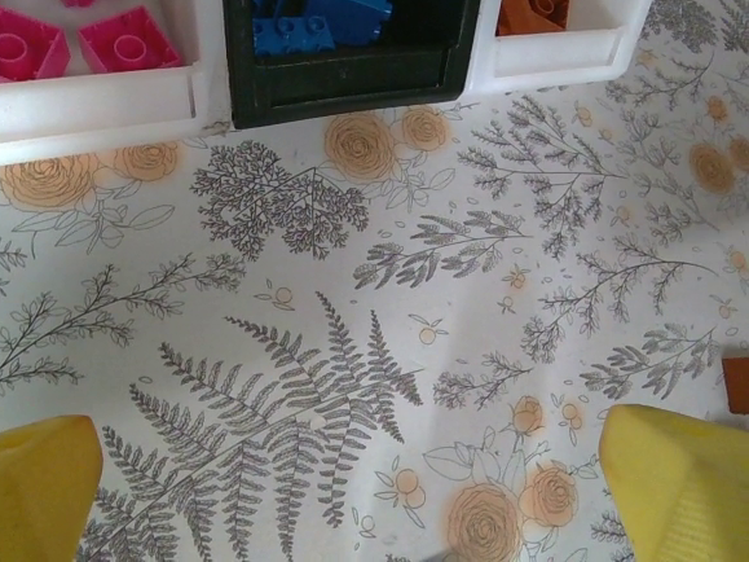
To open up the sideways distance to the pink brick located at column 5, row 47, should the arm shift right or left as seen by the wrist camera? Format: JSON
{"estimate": "right"}
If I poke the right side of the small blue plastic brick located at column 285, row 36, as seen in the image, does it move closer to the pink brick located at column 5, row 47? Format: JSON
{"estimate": "yes"}
